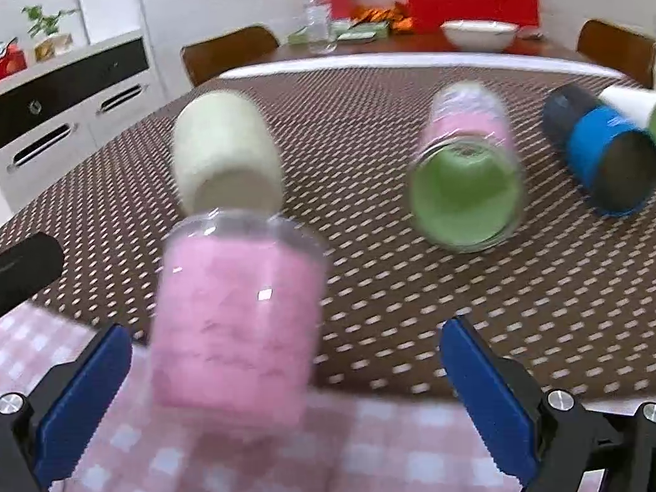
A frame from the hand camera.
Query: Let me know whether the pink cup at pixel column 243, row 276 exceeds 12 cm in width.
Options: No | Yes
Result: No
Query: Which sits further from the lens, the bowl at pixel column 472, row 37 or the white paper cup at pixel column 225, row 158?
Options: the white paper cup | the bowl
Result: the bowl
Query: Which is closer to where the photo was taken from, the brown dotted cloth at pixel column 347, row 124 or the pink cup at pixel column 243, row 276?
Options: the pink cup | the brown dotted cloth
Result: the pink cup
